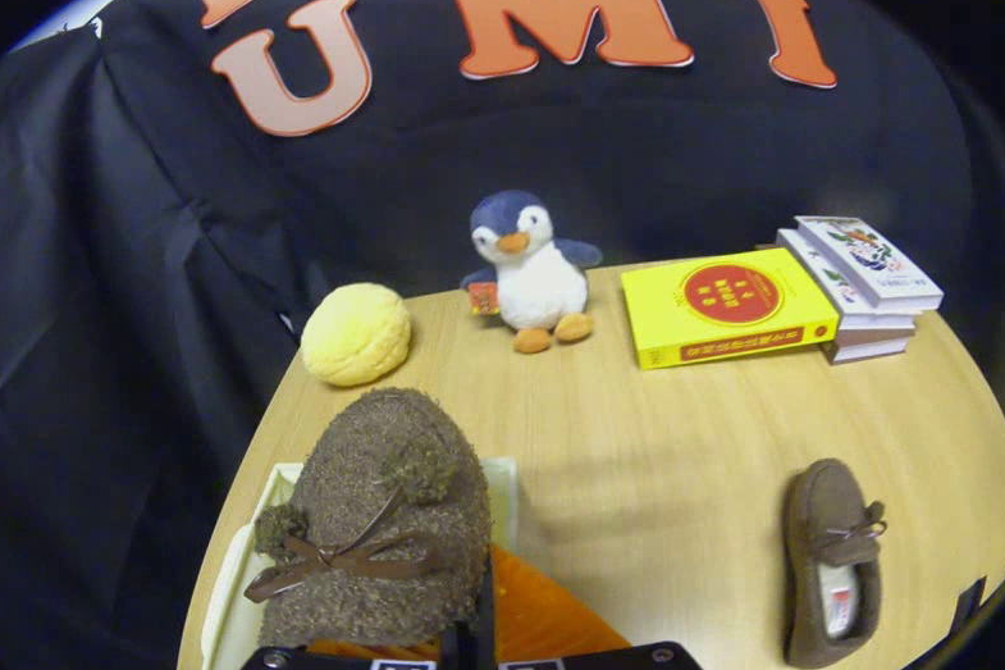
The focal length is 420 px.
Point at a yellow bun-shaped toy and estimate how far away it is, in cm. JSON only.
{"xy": [359, 328], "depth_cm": 53.9}
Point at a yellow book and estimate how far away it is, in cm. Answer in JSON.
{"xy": [740, 302], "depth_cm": 43.9}
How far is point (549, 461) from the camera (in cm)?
43.4
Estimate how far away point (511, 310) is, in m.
0.544
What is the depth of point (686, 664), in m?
0.057
